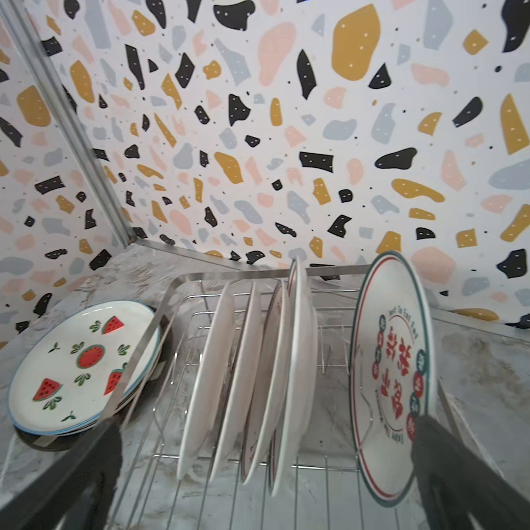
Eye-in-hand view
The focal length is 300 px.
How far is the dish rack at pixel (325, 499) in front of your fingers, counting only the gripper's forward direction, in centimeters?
10.3 cm
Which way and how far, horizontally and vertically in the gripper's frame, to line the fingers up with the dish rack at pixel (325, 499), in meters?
Right by 0.060 m and down by 0.245 m
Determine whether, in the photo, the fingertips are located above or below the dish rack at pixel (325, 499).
Above
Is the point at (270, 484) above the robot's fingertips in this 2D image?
No
